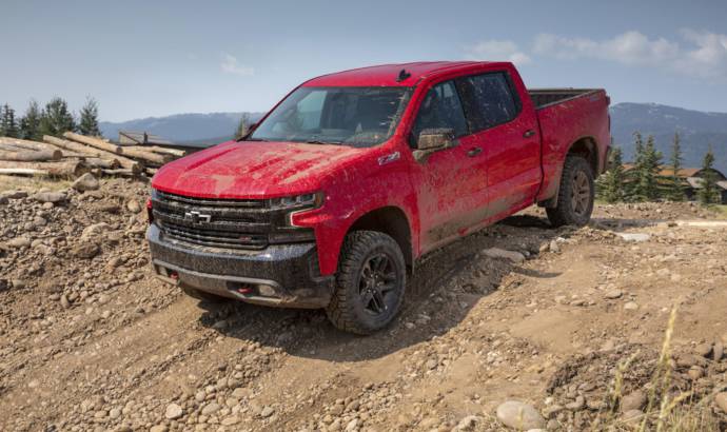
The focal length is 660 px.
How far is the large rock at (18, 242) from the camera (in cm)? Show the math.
Opposite edges: (5, 243), (31, 240)
True size: about 29.2 cm
Size in the image = sqrt((31 - 5)^2 + (243 - 240)^2) = 26 px
Depth = focal length * true size / size in the image = 660 * 29.2 / 26 = 741.2 cm
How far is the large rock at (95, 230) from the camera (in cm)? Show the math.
Opposite edges: (80, 238), (109, 224)
True size: about 38.3 cm
Size in the image = sqrt((109 - 80)^2 + (238 - 224)^2) = 32 px
Depth = focal length * true size / size in the image = 660 * 38.3 / 32 = 789.9 cm
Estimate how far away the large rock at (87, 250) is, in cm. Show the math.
Opposite edges: (71, 250), (100, 250)
True size: about 33.3 cm
Size in the image = 100 - 71 = 29 px
Depth = focal length * true size / size in the image = 660 * 33.3 / 29 = 757.9 cm
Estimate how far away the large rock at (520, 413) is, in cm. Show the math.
Opposite edges: (495, 411), (545, 420)
True size: about 29.3 cm
Size in the image = sqrt((545 - 495)^2 + (420 - 411)^2) = 51 px
Depth = focal length * true size / size in the image = 660 * 29.3 / 51 = 379.2 cm
